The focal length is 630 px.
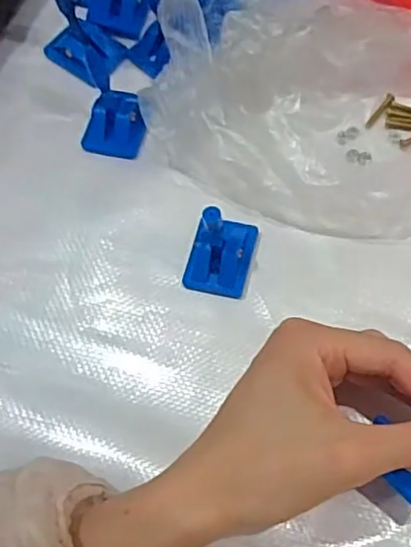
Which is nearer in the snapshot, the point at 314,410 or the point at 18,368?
the point at 314,410

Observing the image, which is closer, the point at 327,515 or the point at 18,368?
the point at 327,515

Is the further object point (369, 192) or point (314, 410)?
point (369, 192)

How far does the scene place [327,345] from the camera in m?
0.260

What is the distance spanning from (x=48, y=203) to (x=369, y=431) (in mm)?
245

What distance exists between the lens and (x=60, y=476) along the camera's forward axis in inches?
11.04

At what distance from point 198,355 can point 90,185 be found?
129mm

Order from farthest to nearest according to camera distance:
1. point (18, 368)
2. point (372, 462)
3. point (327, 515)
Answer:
point (18, 368) → point (327, 515) → point (372, 462)

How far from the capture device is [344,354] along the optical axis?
26.1 cm

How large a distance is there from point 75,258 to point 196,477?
17.2 centimetres

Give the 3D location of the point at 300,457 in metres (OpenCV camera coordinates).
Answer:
(0.038, 0.073, 0.243)

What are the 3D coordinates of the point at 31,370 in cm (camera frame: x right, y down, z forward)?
(-9.2, 5.4, 35.5)

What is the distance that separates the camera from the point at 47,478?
275 mm

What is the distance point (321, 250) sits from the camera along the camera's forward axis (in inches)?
14.18

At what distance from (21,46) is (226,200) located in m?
0.183

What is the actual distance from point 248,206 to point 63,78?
15.5 cm

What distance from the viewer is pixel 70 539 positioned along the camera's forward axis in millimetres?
249

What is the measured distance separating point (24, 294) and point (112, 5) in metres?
0.199

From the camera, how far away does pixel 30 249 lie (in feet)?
1.278

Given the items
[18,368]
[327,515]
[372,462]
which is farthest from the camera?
[18,368]

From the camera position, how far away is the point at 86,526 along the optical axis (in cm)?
26.0

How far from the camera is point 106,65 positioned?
432mm

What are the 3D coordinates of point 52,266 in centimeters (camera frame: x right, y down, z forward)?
(-8.5, -0.2, 38.4)
